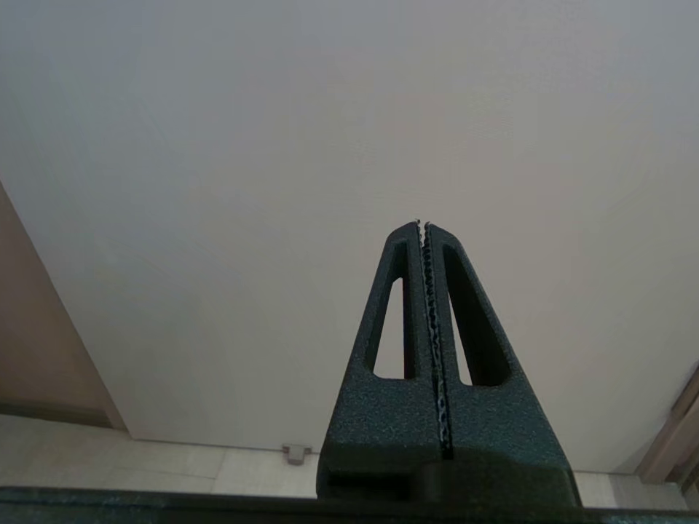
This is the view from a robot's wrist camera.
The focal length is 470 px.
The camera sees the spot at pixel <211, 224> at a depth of 0.582 m.
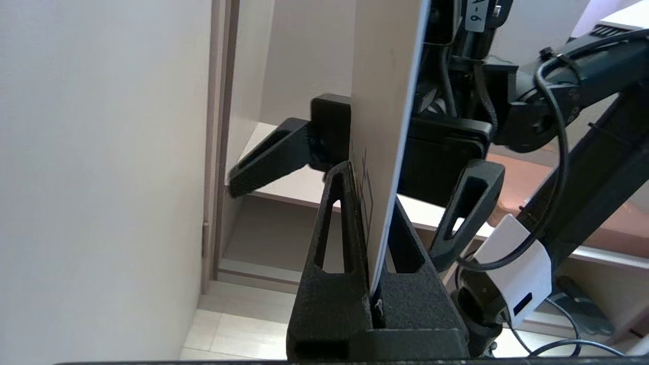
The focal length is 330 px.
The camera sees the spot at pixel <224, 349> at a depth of 0.923 m.
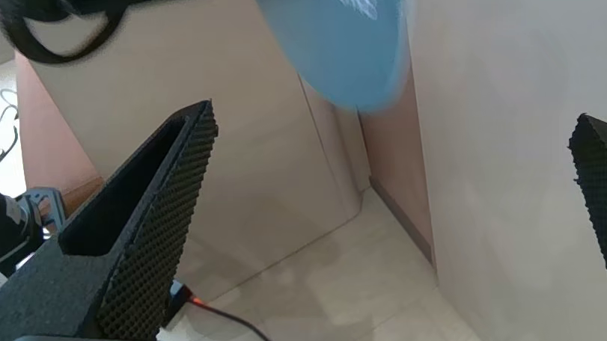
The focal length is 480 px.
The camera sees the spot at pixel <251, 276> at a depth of 1.139 m.
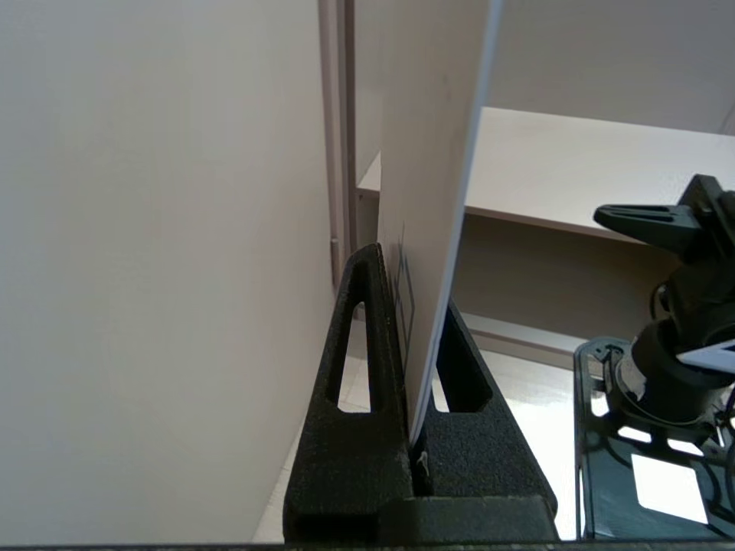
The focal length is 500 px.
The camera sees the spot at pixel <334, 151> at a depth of 0.913 m.
